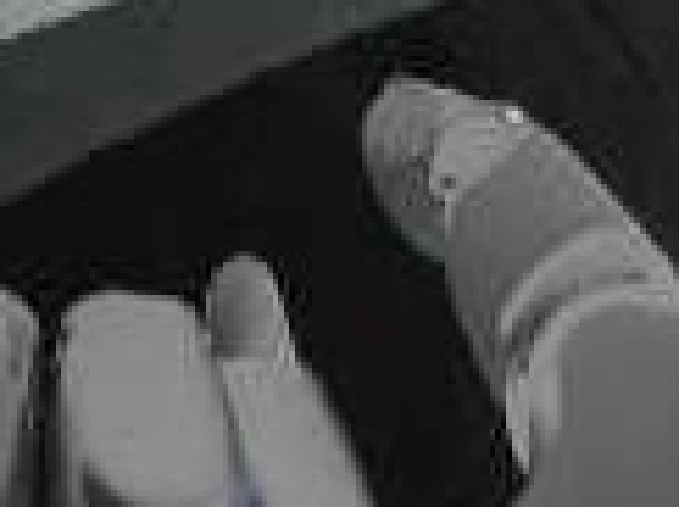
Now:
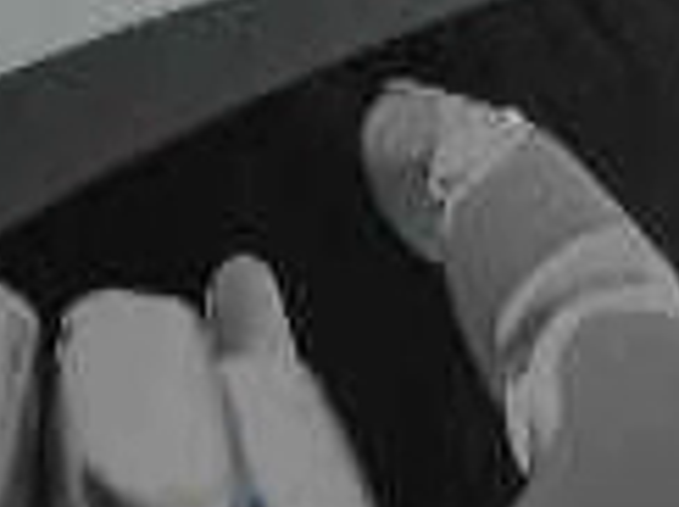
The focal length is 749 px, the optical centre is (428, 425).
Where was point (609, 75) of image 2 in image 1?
[608, 66]
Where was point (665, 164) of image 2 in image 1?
[664, 156]
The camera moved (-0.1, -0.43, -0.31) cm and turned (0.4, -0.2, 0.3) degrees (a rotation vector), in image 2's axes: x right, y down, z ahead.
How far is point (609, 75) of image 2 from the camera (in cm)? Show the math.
In image 1: (608, 66)
Lens distortion: too large to triangulate
Depth ≈ 142.8 cm
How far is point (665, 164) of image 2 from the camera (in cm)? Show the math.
In image 1: (664, 156)
Lens distortion: too large to triangulate
Depth ≈ 148.6 cm
